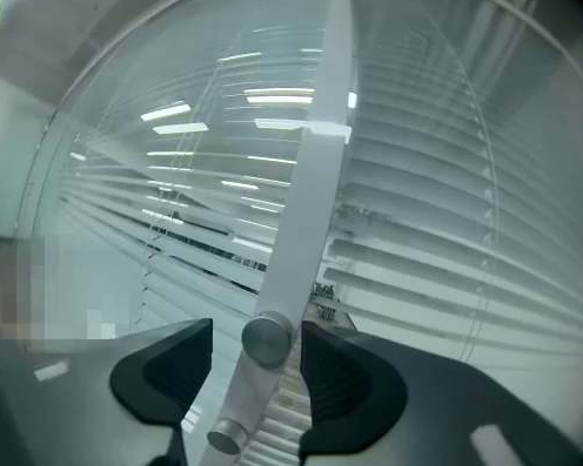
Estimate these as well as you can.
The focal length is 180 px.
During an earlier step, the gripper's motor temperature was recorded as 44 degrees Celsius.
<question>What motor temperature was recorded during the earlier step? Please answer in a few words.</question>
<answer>44 degrees Celsius</answer>
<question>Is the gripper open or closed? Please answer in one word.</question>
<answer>Open</answer>
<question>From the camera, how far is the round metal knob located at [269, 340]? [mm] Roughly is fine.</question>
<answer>106 millimetres</answer>
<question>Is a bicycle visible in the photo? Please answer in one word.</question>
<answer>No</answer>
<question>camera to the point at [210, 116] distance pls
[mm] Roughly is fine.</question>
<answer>179 millimetres</answer>
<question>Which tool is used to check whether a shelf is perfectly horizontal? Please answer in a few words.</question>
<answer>A spirit level</answer>
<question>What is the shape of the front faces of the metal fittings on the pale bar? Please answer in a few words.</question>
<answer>Round, like discs</answer>
